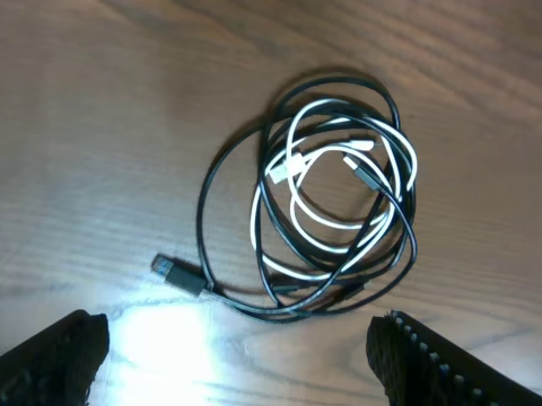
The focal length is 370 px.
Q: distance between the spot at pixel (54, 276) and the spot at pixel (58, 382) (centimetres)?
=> 20
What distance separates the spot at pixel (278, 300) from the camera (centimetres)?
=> 29
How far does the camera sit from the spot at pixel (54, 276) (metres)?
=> 0.24
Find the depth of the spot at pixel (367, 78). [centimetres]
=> 28
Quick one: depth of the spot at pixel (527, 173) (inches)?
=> 13
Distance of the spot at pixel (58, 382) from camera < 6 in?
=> Yes
